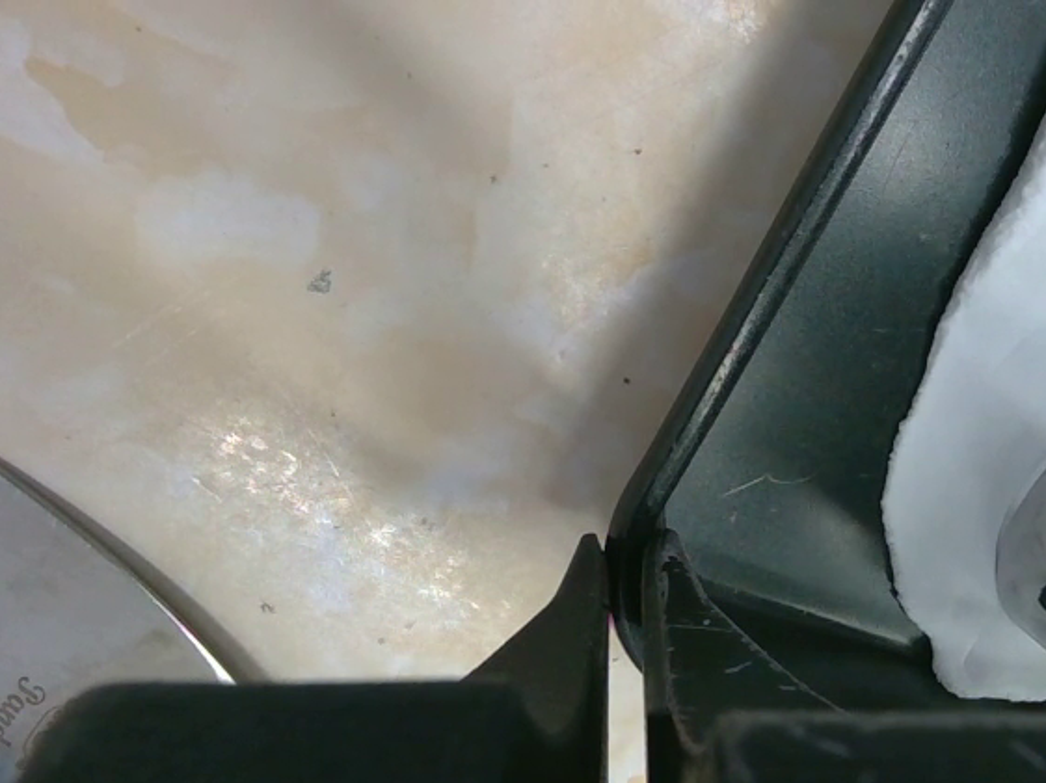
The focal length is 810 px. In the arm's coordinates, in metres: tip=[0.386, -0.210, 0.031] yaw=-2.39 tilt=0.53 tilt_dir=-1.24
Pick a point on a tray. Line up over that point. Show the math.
Tray: pixel (803, 428)
Spot straight below the gripper: (629, 540)
Gap right in the picture ≈ 0.039 m
Gap up in the picture ≈ 0.015 m
Picture right, in the arm's axes = (cos(yaw), sin(yaw)) = (cos(-2.39), sin(-2.39)) = (-0.731, -0.683)
Picture up, in the arm's axes = (-sin(yaw), cos(yaw)) = (0.683, -0.731)
Move = gap right × picture right + gap up × picture up = 0.039 × (-0.731, -0.683) + 0.015 × (0.683, -0.731) = (-0.018, -0.038) m
New position = tip + move = (0.386, -0.210) + (-0.018, -0.038) = (0.368, -0.248) m
Length of the move = √((-0.018)² + (-0.038)²) = 0.042 m
Lined up already (within 0.02 m)? 0.042 ≥ 0.02, so no
